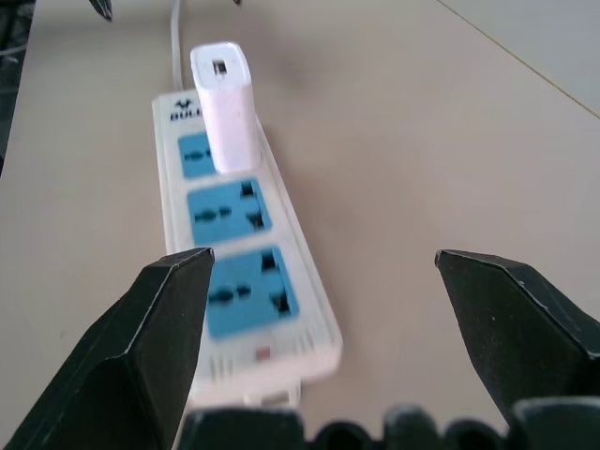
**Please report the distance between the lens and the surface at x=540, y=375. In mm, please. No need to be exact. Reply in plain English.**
Measured from the camera, the surface at x=540, y=375 is 65mm away.

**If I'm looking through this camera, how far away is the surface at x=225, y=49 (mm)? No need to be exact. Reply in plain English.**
The estimated depth of the surface at x=225, y=49 from the camera is 177mm.

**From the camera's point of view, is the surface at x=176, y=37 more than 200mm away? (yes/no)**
Yes.

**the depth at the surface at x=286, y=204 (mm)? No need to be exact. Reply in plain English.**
In this image, the depth of the surface at x=286, y=204 is roughly 183mm.

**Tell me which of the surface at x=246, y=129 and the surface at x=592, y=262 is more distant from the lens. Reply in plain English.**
Of the surface at x=246, y=129 and the surface at x=592, y=262, the more distant from the viewpoint is the surface at x=592, y=262.

